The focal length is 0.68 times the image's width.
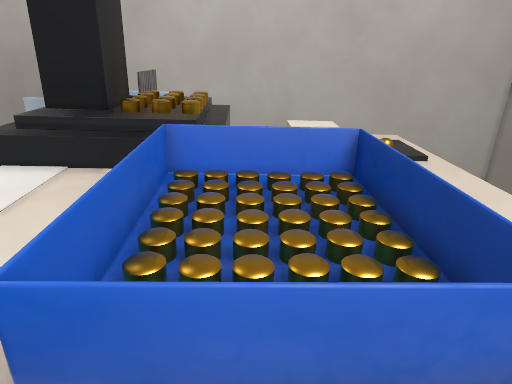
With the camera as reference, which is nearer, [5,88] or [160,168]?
[160,168]

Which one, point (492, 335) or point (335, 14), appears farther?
point (335, 14)

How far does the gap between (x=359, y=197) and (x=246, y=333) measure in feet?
1.609

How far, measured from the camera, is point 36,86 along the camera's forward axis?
7.520 feet

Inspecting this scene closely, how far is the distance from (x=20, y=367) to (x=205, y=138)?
68.0 centimetres

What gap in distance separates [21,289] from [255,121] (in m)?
2.231

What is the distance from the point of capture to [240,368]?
0.313 metres

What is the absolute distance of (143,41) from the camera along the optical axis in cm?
221.9

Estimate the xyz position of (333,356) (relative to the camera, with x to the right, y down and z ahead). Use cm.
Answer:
(6.8, 14.5, 31.2)

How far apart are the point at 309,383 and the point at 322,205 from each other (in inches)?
15.99

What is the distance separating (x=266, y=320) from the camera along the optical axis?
0.966ft

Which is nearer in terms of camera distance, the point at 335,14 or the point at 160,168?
the point at 160,168

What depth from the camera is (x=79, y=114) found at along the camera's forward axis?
1.052m

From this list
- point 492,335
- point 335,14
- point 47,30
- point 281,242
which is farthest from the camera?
point 335,14

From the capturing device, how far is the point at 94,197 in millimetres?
470

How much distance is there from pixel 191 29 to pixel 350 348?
2.270 m

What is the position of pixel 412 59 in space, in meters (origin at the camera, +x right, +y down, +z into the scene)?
(1.027, -0.869, 2.317)

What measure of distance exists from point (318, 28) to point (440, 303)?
225.0 centimetres

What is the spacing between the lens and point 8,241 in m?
0.607

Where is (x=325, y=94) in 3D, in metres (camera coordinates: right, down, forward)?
(0.468, -0.656, 2.378)

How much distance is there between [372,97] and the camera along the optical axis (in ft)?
7.863

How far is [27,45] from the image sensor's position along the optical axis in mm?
2203

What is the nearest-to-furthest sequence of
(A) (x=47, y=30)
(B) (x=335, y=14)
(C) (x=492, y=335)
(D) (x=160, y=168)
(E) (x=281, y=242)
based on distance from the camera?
1. (C) (x=492, y=335)
2. (E) (x=281, y=242)
3. (D) (x=160, y=168)
4. (A) (x=47, y=30)
5. (B) (x=335, y=14)
